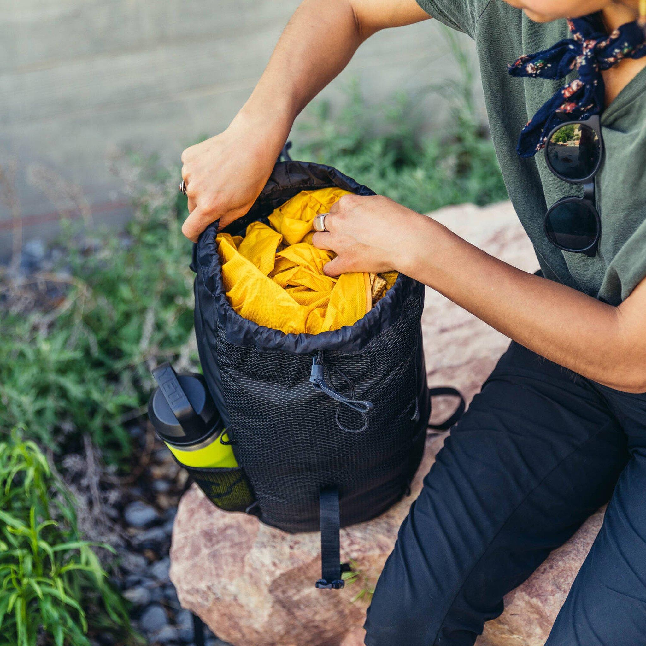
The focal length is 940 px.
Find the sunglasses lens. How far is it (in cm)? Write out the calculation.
Location: (574, 151)
Edge pixels: (570, 179), (577, 123)
Size in the image = √((577 - 570)² + (179 - 123)²) = 56 px
Real size ≈ 5.6 cm
Distance = focal length × real size / size in the image = 940 × 5.6 / 56 = 94.0 cm
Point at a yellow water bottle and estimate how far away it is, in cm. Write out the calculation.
Location: (189, 420)
Edge pixels: (157, 367), (221, 467)
Size in the image = √((221 - 157)² + (467 - 367)²) = 119 px
Real size ≈ 13.9 cm
Distance = focal length × real size / size in the image = 940 × 13.9 / 119 = 109.8 cm
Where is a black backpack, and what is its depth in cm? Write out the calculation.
Location: (314, 396)
Edge pixels: (276, 167), (340, 586)
Size in the image = √((340 - 276)² + (586 - 167)²) = 424 px
Real size ≈ 47.7 cm
Distance = focal length × real size / size in the image = 940 × 47.7 / 424 = 105.8 cm
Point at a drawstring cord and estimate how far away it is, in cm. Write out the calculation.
Location: (337, 395)
Edge pixels: (312, 358), (366, 427)
Size in the image = √((366 - 312)² + (427 - 358)²) = 88 px
Real size ≈ 9.0 cm
Distance = focal length × real size / size in the image = 940 × 9.0 / 88 = 96.1 cm
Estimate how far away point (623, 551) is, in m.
0.973
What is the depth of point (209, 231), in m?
1.063
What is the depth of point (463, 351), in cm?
146.1
